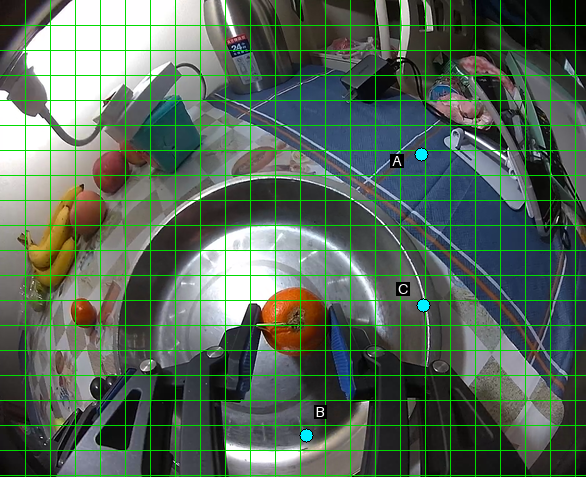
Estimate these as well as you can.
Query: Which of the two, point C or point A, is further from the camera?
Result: Point A is deeper.
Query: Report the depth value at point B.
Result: 111 mm.
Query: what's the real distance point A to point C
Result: Around 163 mm, point to point.
